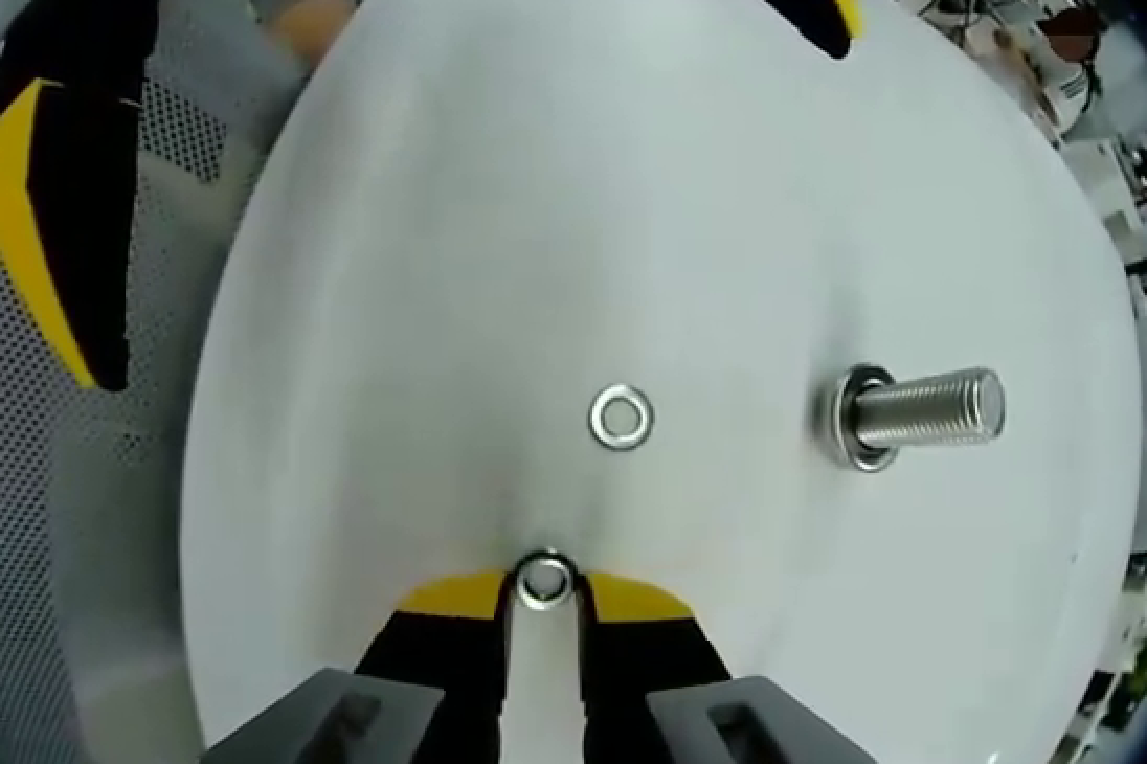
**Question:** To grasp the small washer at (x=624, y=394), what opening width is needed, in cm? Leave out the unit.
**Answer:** 1.9

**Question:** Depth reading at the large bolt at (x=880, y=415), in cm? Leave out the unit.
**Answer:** 10.0

